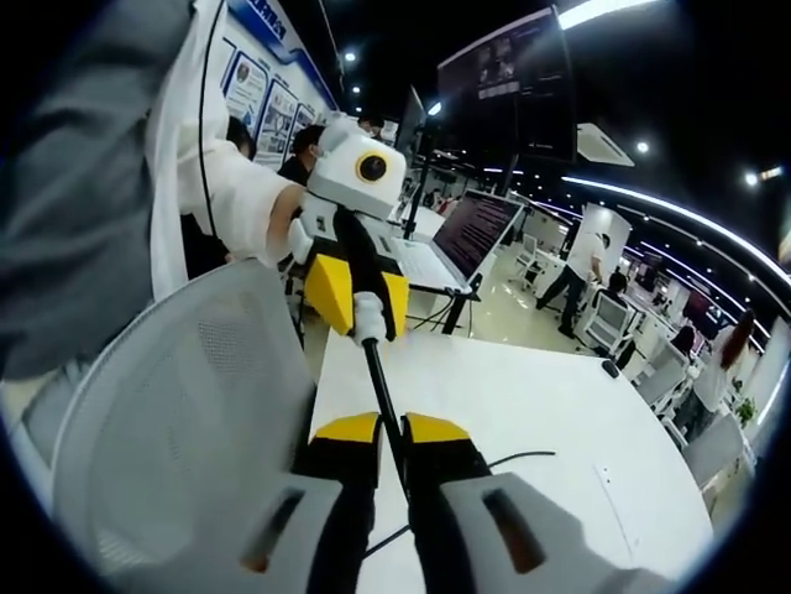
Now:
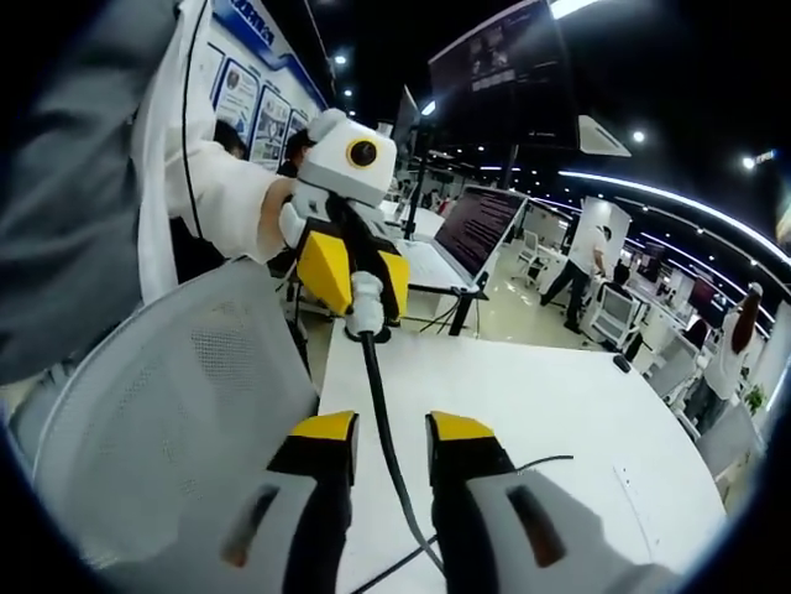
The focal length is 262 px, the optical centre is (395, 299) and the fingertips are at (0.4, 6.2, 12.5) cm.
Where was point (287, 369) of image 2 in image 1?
[288, 362]
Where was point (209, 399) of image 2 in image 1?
[214, 391]
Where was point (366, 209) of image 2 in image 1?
[372, 222]
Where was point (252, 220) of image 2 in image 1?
[262, 226]
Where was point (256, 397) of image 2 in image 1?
[258, 390]
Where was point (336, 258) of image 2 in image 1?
[340, 282]
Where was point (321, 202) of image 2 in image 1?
[329, 217]
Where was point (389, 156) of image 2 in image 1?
[399, 172]
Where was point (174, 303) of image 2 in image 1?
[185, 300]
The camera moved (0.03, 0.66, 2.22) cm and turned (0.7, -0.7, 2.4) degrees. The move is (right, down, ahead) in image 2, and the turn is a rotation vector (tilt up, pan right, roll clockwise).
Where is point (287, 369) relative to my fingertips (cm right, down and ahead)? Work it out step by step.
Match in image 1: (288, 362)
Lens distortion: small
With the camera's turn undone = (288, 362) rotated by (-0.7, 0.7, -2.4) degrees = (294, 369)
Shift in x = 294 − 287 = 7 px, too small to triangulate
Estimated depth ≈ 33.7 cm
Right of the camera ≈ -15.2 cm
Down from the camera ≈ 9.8 cm
From the fingertips = (right, down, depth) − fingertips = (-15.2, 9.8, 33.7) − (0.4, 6.2, 12.5) = (-15.6, 3.6, 21.2) cm
If I closed now, would that point be between the fingertips? no
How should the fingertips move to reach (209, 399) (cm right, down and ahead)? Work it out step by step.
Match in image 1: (214, 391)
Lens distortion: too large to triangulate
Estimated depth ≈ 18.6 cm
Right of the camera ≈ -17.4 cm
Down from the camera ≈ 9.3 cm
From the fingertips = (right, down, depth) − fingertips = (-17.4, 9.3, 18.6) − (0.4, 6.2, 12.5) = (-17.8, 3.1, 6.1) cm
If I closed now, would that point be between the fingertips? no
